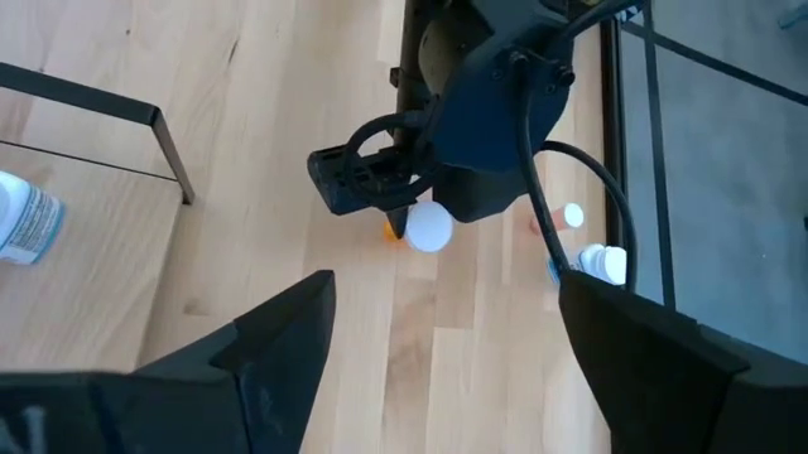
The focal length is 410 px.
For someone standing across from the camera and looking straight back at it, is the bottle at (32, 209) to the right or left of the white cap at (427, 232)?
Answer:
Right.
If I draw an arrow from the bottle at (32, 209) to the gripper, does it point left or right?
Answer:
Right.
